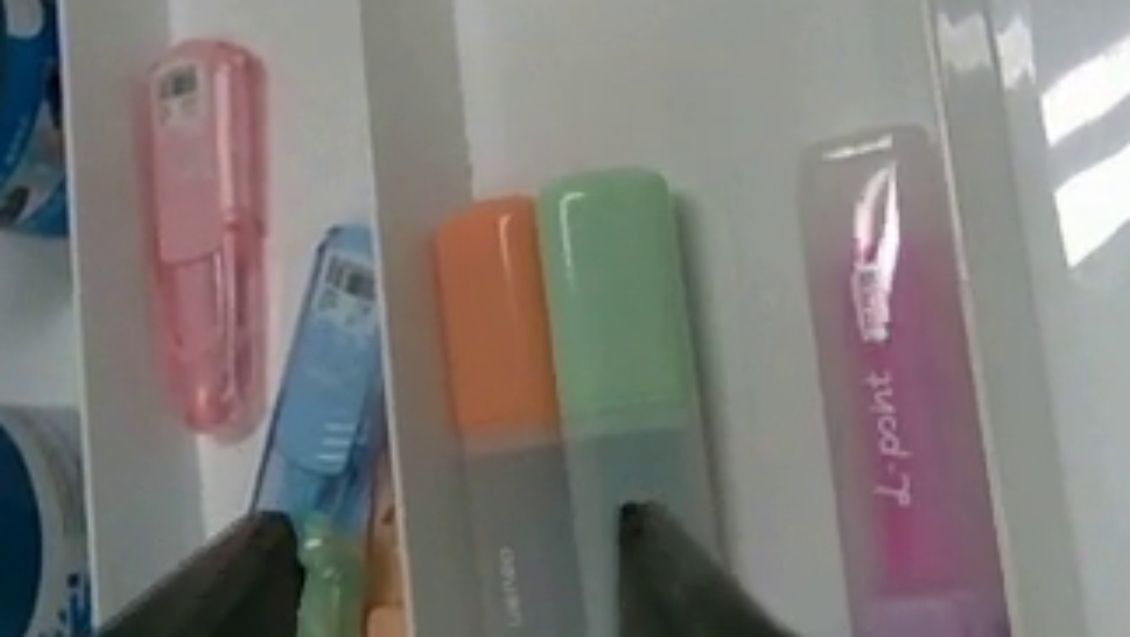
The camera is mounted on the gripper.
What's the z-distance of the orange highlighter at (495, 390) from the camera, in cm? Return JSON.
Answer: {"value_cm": 24.7}
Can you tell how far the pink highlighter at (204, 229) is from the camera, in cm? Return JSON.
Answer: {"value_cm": 29.7}
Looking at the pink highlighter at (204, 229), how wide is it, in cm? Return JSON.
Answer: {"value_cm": 2.5}
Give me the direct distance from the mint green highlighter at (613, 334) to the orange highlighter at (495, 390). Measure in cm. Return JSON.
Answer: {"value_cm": 2.5}
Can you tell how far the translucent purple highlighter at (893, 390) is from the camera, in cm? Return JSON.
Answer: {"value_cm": 21.6}
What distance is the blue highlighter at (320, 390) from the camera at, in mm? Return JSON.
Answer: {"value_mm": 273}
